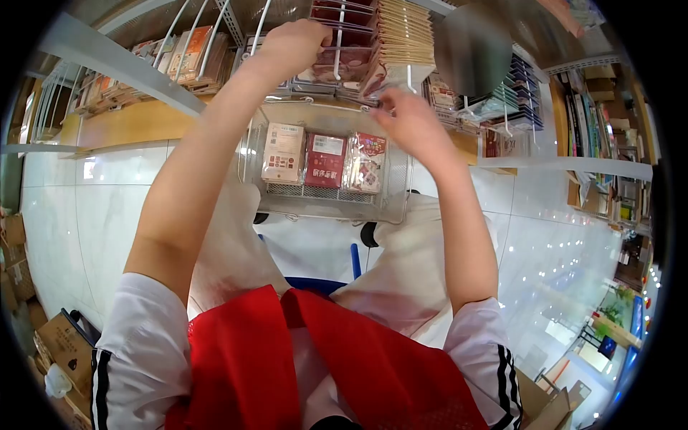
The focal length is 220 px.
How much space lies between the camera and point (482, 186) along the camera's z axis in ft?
2.630

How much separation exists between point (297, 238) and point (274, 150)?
314mm

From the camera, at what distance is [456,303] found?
255 millimetres

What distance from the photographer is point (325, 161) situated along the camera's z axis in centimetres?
56.9

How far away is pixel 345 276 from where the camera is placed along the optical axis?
2.548ft

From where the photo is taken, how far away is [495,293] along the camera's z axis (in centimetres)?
22.2

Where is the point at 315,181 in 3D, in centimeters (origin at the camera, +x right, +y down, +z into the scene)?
(-4.1, -8.8, 57.6)

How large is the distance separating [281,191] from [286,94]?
0.896ft

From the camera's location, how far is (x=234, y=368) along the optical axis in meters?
0.136

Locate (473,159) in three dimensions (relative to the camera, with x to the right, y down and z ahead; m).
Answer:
(0.537, -0.208, 0.693)

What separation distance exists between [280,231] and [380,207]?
32.8 centimetres

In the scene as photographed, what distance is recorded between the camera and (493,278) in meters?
0.220

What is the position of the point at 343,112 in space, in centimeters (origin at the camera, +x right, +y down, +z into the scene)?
(2.9, -24.4, 48.9)

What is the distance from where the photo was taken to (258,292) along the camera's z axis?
237mm

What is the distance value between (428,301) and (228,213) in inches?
12.72

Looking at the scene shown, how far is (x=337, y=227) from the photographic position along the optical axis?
0.745m
